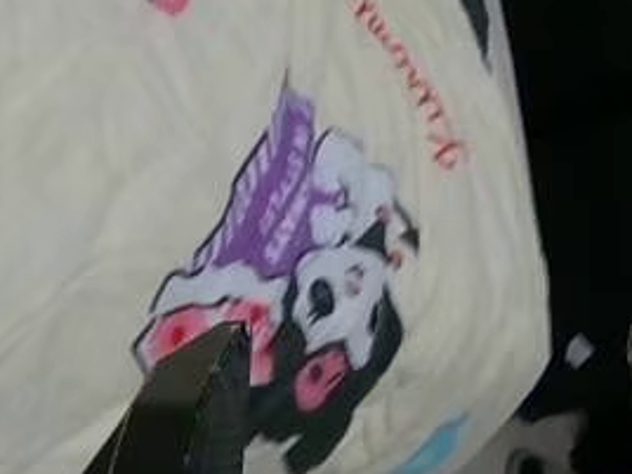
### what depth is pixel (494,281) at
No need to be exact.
66 centimeters

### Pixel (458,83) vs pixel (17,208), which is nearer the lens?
pixel (17,208)

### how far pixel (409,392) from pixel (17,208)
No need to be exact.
32 centimeters

